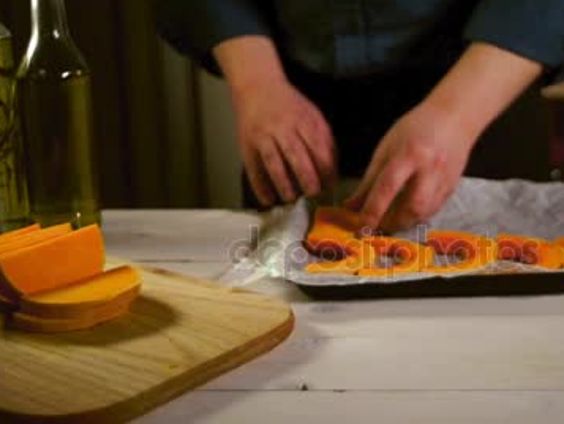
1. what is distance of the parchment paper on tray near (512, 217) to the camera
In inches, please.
around 59.9 in
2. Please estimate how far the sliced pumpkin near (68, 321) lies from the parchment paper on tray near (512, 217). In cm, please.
around 51.6 cm
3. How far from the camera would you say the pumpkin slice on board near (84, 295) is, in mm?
around 1225 mm
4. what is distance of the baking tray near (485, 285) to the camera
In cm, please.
around 131.0 cm
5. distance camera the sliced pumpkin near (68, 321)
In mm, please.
around 1209 mm
